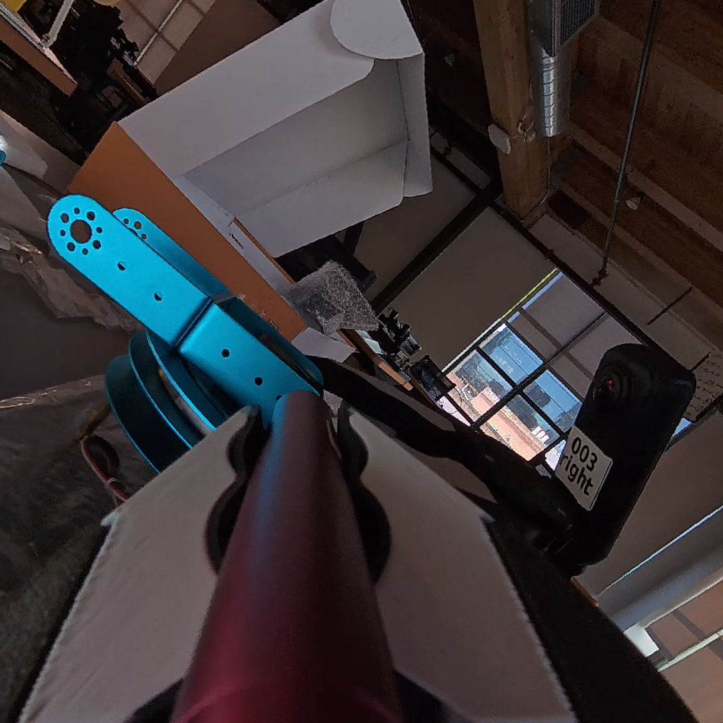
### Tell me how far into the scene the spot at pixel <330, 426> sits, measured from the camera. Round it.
Approx. 13 cm.

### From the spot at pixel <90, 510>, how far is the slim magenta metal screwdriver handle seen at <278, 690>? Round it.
Approx. 20 cm.

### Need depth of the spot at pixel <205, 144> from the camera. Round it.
Approx. 56 cm.

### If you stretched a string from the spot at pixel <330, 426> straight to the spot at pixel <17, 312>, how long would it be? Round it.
Approx. 25 cm.

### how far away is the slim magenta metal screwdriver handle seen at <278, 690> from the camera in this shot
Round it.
Approx. 5 cm.

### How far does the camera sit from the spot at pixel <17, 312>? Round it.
Approx. 30 cm.

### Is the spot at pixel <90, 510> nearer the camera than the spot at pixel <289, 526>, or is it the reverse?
The spot at pixel <289, 526>.

